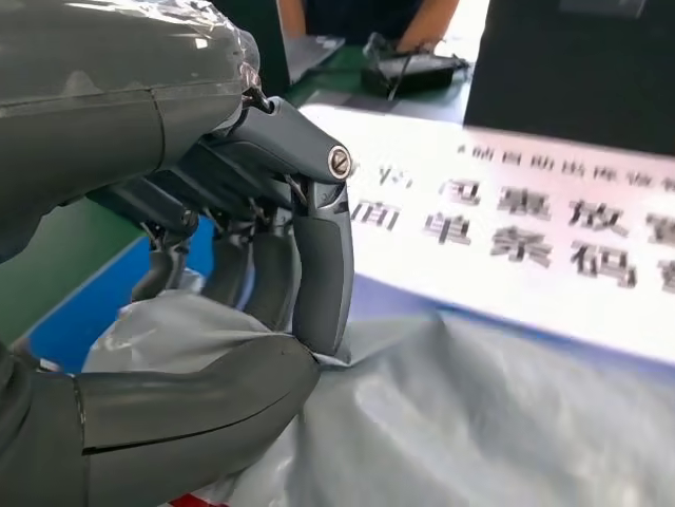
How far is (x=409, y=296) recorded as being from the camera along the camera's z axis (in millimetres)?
198

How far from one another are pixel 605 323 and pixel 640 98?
0.662ft

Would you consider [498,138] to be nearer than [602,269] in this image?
No

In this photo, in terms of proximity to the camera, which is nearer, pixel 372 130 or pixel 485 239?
pixel 485 239

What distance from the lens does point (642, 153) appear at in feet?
1.088

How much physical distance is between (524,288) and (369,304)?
0.071 meters

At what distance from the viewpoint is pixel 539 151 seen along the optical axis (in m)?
0.326

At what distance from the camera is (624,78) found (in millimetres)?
308

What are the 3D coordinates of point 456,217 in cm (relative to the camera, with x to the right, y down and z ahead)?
(6.4, -2.0, 25.2)

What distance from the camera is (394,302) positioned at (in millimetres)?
194

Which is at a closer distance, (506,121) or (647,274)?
(647,274)

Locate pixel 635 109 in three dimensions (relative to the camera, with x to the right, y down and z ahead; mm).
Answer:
(201, -98, 317)

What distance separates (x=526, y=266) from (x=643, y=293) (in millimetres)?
50

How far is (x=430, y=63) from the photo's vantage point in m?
0.563

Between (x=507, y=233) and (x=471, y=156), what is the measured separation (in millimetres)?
93

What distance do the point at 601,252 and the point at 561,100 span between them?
14.5cm

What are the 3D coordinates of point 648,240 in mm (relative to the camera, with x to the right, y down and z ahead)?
(160, -7, 243)

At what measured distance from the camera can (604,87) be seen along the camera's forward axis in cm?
31.5

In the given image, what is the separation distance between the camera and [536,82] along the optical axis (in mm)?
324

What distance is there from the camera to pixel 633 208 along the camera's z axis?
268 mm

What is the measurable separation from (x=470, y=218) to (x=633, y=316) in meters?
0.088
